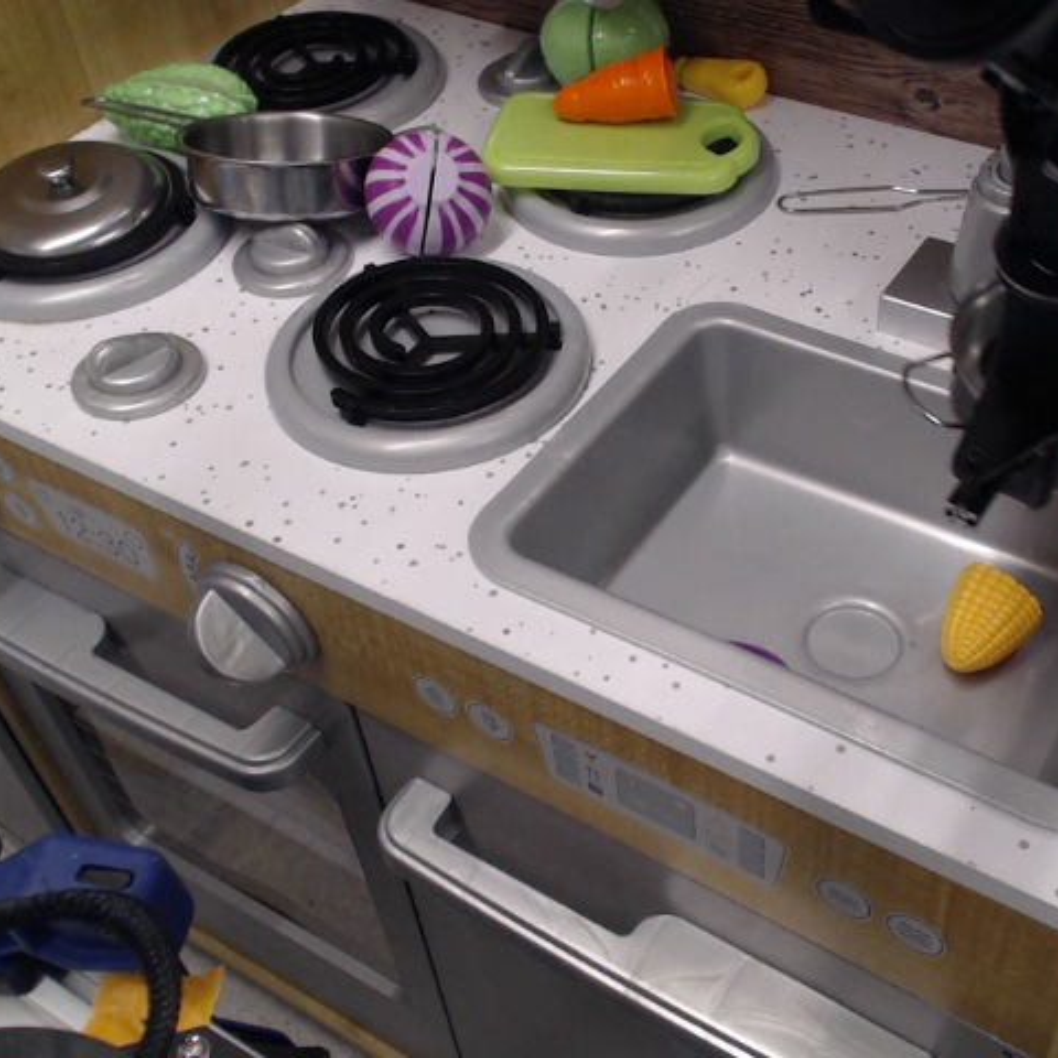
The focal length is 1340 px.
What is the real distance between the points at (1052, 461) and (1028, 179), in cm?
9.9
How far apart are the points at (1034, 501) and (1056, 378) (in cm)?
5.9
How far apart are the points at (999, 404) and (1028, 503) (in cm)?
5.7
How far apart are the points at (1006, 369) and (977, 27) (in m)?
0.165
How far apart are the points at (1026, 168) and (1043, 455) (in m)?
0.098
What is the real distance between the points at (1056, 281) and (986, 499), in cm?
7.1
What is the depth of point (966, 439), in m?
0.390
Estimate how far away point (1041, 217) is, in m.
0.353
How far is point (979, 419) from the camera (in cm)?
39.3
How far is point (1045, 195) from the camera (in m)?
0.347
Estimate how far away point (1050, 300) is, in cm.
36.1
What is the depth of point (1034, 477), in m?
0.421
